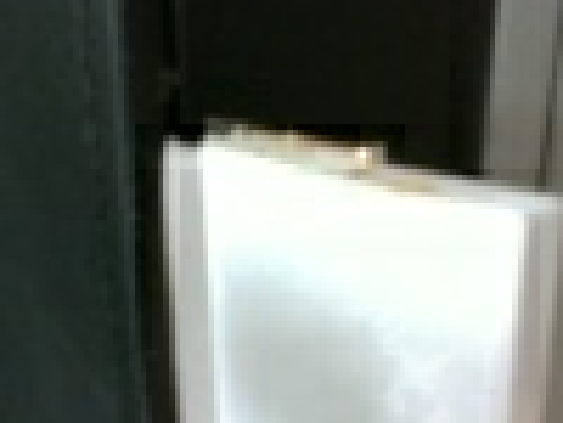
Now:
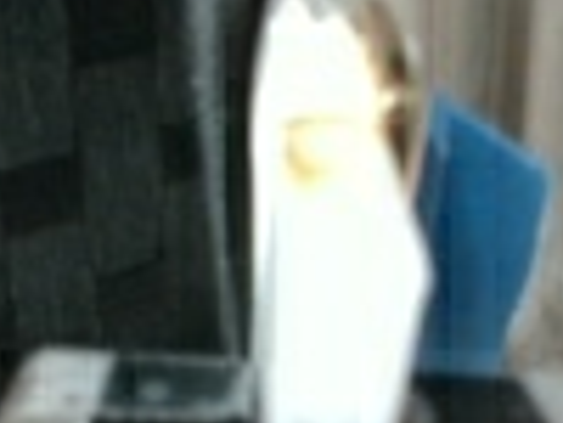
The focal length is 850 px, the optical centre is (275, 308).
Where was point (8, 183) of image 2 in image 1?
out of view
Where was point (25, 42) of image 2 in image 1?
out of view
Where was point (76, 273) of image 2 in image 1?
out of view
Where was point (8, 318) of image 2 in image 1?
out of view
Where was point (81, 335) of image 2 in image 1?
out of view
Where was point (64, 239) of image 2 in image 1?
out of view
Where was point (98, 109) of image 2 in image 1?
out of view
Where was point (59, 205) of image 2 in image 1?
out of view
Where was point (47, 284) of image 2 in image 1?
out of view
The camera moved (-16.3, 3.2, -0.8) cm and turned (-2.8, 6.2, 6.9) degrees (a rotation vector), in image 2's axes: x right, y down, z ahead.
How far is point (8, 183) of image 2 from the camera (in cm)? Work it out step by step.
Match in image 1: out of view, so can't triangulate
Depth ~ 32.6 cm
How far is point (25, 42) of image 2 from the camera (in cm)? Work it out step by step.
Match in image 1: out of view, so can't triangulate
Depth ~ 30.6 cm
